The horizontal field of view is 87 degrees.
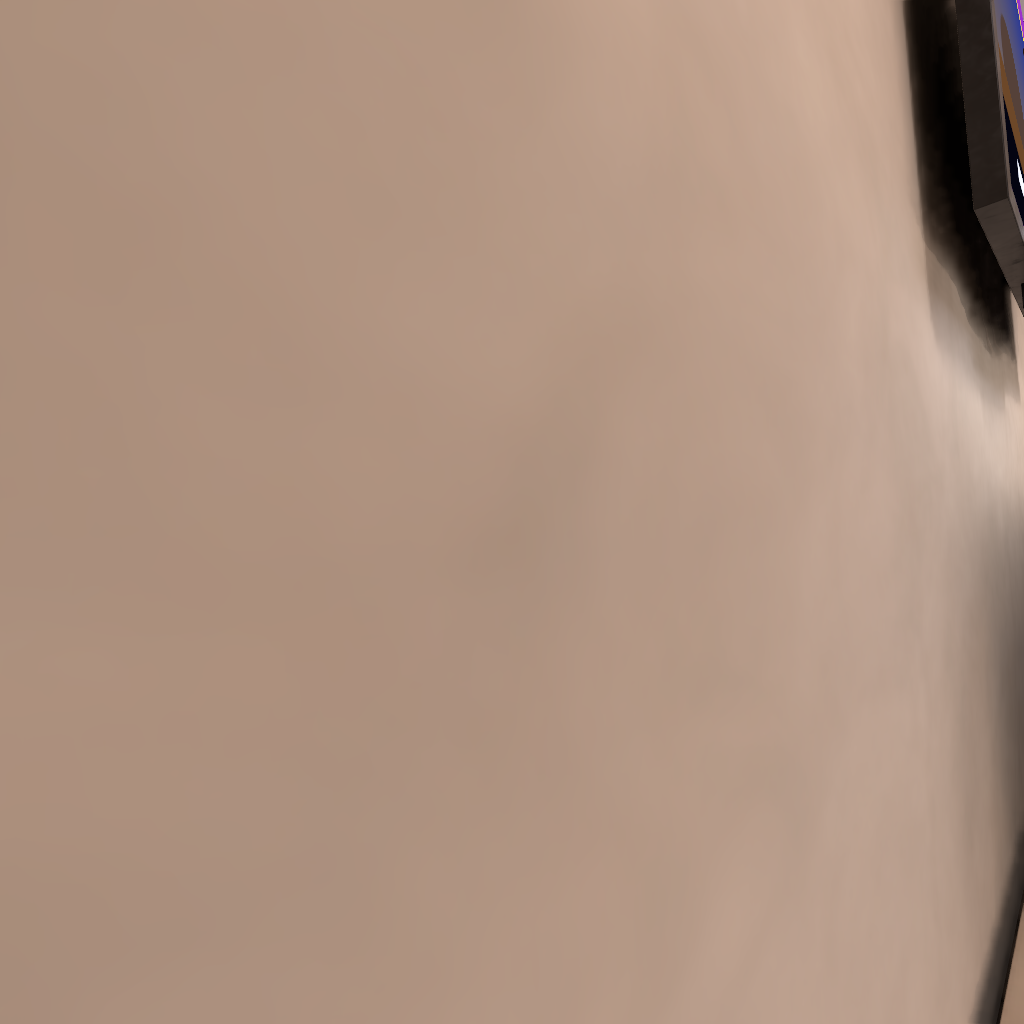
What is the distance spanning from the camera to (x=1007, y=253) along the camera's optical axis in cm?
109.5

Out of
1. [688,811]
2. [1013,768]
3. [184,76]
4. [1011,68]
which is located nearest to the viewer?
[184,76]

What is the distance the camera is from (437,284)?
248mm

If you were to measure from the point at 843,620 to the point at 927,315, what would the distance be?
0.76 m

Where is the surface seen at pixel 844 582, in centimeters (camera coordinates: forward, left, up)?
(59.6, -36.7, -7.8)

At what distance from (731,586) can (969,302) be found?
149.7 centimetres

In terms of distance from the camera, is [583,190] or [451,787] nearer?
[451,787]

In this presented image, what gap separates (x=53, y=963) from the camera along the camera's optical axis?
0.15m

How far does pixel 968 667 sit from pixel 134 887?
1.35 meters

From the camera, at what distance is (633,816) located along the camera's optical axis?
0.32 m

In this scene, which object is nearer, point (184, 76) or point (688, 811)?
point (184, 76)

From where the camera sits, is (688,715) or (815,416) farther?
(815,416)

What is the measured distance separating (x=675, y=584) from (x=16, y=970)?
1.105 feet

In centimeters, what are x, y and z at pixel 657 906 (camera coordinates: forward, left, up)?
(32.9, -8.9, -24.1)

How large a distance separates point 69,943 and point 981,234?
7.683ft

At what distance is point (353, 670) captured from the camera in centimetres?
20.9

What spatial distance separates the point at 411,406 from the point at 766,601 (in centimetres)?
36.6

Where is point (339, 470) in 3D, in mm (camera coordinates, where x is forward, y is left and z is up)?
(210, 67, 16)

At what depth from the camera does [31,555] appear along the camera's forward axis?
148 mm

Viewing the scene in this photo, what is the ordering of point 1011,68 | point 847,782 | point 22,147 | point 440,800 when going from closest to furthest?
1. point 22,147
2. point 440,800
3. point 847,782
4. point 1011,68

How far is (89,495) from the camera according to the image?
0.518 feet

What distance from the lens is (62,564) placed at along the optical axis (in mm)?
153

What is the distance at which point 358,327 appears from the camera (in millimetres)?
219
